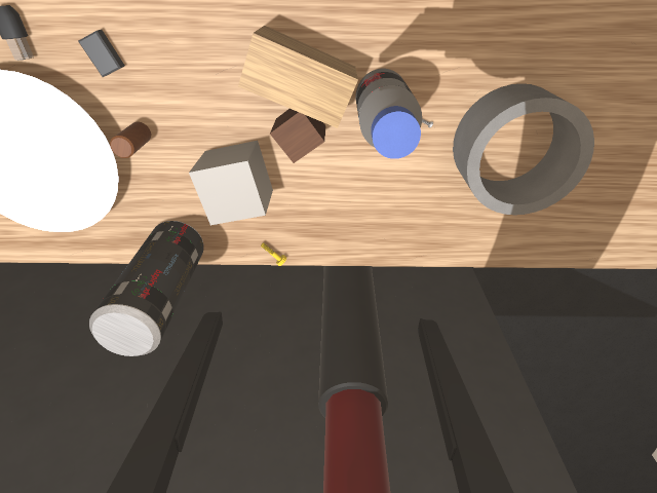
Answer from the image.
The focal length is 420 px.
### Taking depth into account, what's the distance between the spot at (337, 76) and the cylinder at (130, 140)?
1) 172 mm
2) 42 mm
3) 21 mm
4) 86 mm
1) 172 mm

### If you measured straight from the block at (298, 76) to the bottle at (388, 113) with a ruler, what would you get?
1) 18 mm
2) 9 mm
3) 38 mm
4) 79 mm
4) 79 mm

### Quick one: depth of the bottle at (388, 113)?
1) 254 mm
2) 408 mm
1) 254 mm

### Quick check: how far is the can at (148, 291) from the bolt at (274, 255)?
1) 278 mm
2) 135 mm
2) 135 mm

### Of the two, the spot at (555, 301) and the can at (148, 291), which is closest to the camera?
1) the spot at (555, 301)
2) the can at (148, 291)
2) the can at (148, 291)

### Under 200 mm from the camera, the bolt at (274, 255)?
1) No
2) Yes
1) No

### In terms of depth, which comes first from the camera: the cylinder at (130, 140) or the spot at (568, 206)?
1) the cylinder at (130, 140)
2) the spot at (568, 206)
1) the cylinder at (130, 140)

